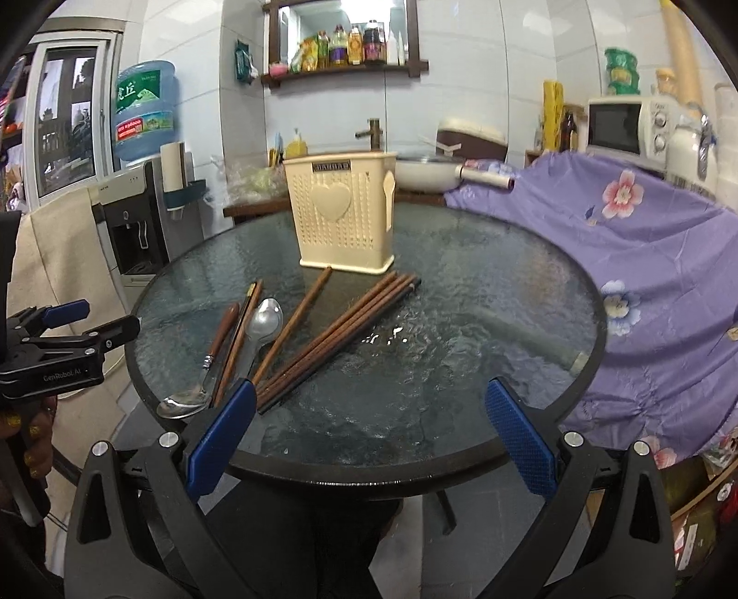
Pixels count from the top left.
closer to viewer point (502, 338) vs point (266, 387) - Point (266, 387).
distance from point (476, 414) to point (266, 387) - 0.16 m.
measured depth of point (174, 309) - 0.32 m.
sensor-to-point (420, 100) distance - 1.06 m.
real distance point (502, 338) to point (534, 257) - 0.25 m.
point (476, 414) z distance from camera - 0.18 m.
real distance point (513, 158) to point (420, 100) - 0.53 m.
